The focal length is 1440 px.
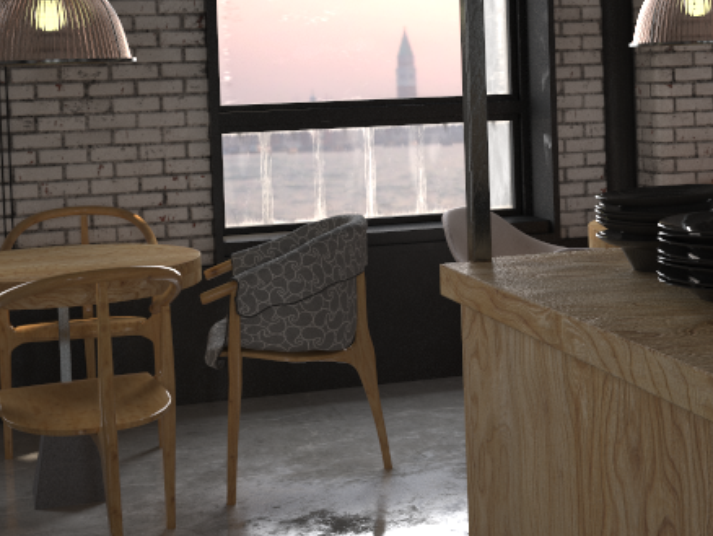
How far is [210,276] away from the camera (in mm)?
5372

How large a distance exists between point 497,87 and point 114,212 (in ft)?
6.55

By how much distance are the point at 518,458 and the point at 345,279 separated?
2.41 meters

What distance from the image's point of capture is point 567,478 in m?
2.35

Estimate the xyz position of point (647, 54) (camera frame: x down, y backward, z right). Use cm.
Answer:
(-98, -650, 133)

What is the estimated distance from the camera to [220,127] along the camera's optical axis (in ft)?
21.5

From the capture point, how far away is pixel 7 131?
6101 millimetres

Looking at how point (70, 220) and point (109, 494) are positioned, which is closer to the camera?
point (109, 494)

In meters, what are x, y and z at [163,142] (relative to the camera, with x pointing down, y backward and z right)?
(-0.54, -6.26, -0.83)

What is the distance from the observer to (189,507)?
491 centimetres

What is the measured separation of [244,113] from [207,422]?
4.65ft

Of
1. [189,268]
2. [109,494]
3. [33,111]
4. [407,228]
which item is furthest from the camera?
[407,228]

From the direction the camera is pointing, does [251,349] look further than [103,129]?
No

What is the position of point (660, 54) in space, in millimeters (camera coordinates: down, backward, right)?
(-962, -6409, 1375)

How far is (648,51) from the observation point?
649 centimetres

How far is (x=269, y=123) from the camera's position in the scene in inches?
259

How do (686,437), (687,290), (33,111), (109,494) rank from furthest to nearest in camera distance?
(33,111) > (109,494) > (687,290) > (686,437)

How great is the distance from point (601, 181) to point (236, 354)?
257 cm

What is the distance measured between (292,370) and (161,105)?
1298mm

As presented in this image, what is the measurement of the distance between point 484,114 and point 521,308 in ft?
1.82

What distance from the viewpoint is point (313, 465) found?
5.34 metres

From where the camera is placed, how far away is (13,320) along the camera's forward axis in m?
6.17

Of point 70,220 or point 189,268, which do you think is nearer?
point 189,268
